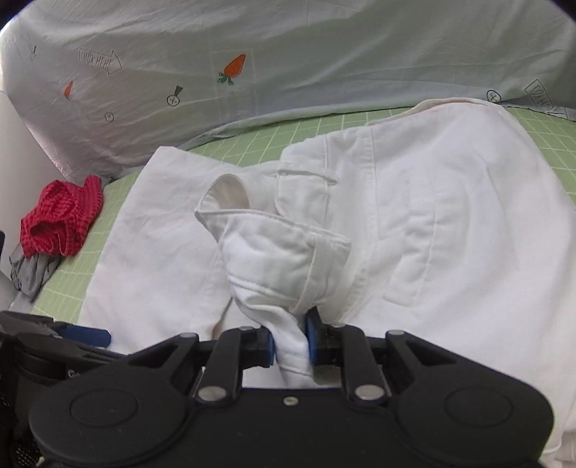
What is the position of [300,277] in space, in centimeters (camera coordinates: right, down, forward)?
(0.3, 1.2, 11.6)

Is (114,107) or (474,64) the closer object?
(474,64)

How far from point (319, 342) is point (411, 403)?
4.8 centimetres

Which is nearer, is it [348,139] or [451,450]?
[451,450]

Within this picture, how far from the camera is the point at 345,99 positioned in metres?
0.396

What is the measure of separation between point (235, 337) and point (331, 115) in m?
0.411

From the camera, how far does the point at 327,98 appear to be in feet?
1.326

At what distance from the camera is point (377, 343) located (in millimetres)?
86

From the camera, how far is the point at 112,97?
16.34 inches

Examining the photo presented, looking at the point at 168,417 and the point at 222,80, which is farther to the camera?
the point at 222,80

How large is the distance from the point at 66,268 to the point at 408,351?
0.566 m

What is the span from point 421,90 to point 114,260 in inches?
19.65

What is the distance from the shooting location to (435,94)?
0.337 m

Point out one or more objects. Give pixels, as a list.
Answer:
- crumpled red knitted cloth [61,223]
- white cotton trousers [432,230]

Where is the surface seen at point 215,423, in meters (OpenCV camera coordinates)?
(-0.016, 0.036, 0.046)

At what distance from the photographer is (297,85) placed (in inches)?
15.76

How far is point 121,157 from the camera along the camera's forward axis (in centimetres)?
54.8

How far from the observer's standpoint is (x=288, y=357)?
0.349ft
